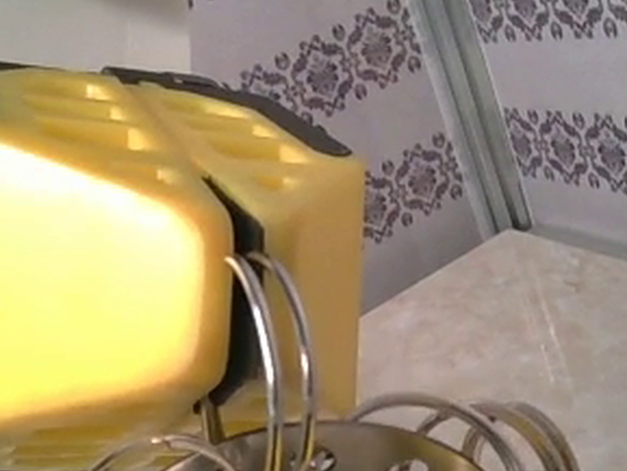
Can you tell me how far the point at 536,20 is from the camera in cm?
72.7

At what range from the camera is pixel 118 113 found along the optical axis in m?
0.11

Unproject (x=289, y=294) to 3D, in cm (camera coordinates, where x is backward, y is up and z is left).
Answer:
(-7.6, -0.5, 0.2)

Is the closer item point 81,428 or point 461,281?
point 81,428

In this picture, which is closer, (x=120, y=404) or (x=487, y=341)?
(x=120, y=404)

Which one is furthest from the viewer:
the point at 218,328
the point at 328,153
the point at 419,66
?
the point at 419,66

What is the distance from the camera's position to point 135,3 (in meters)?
0.15

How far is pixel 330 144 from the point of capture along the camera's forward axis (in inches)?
4.53

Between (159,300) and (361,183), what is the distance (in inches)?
1.48

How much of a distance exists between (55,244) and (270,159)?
3.5 centimetres

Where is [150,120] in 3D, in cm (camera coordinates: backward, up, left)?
(-10.7, 1.4, 2.0)

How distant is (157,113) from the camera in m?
0.11

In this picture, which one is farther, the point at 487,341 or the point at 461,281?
the point at 461,281

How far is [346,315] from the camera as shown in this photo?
0.10 metres

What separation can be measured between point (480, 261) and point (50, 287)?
0.74 m

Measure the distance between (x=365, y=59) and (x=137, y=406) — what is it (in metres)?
0.75

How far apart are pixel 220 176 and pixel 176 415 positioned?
0.02 meters

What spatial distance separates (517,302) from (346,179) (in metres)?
0.63

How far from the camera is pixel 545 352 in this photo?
62.3 centimetres

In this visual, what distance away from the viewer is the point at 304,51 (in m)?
0.78

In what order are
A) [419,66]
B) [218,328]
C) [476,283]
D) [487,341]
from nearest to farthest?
1. [218,328]
2. [487,341]
3. [476,283]
4. [419,66]

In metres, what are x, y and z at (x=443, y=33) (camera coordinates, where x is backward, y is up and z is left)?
(-0.809, 0.182, -0.118)

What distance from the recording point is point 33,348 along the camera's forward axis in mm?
81
